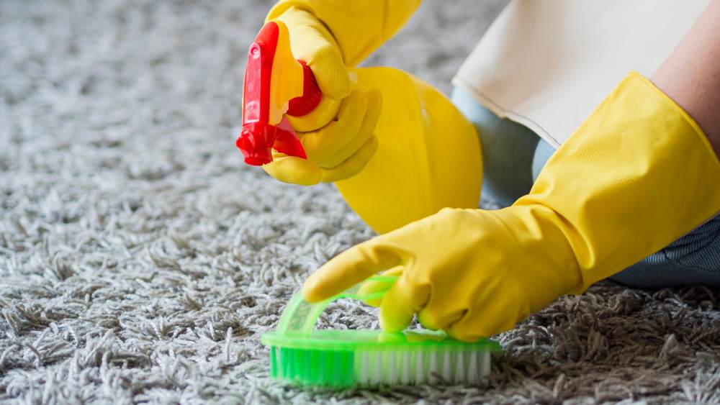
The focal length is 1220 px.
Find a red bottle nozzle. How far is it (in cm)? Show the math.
Pixel: (274, 96)
Opposite edges: (268, 162), (280, 23)
Size in pixels = sqrt((280 - 268)^2 + (162 - 23)^2) = 140 px
Real size: about 9.0 cm
Distance = focal length * real size / size in pixels = 1220 * 9.0 / 140 = 78.4 cm
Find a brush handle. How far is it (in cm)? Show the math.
Pixel: (312, 311)
Opposite edges: (277, 324), (397, 277)
Size in pixels = sqrt((397 - 277)^2 + (324 - 277)^2) = 129 px
Real size: about 7.9 cm
Distance = focal length * real size / size in pixels = 1220 * 7.9 / 129 = 74.7 cm
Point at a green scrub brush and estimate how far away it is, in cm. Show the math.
Pixel: (368, 351)
Opposite edges: (262, 340), (489, 364)
Size in pixels = sqrt((489 - 262)^2 + (364 - 340)^2) = 228 px
Real size: about 13.8 cm
Distance = focal length * real size / size in pixels = 1220 * 13.8 / 228 = 73.8 cm
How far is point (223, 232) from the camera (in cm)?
104.6
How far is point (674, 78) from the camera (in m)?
0.765
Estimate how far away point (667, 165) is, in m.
0.747
